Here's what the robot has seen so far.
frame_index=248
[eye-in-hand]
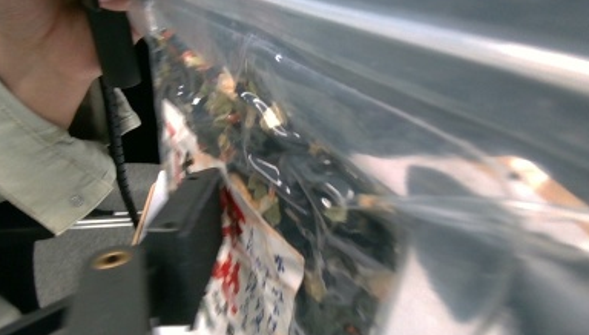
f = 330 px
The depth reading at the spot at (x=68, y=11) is 8.0in.
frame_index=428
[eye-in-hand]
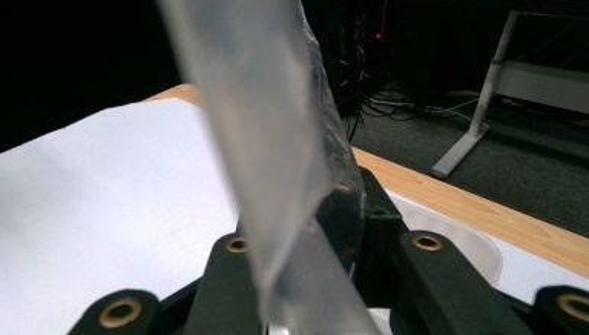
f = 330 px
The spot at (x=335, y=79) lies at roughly 66.2in from the camera.
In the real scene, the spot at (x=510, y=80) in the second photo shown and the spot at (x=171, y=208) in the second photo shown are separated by 59.4in, point to point.
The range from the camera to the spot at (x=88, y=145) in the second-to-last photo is 11.0in.
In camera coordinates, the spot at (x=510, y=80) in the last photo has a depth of 55.2in.
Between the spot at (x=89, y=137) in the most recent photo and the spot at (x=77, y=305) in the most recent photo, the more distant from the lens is the spot at (x=89, y=137) in the most recent photo.
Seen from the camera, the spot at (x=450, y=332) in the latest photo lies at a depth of 2.0in.
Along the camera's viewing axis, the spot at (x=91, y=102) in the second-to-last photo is 10.6in out.
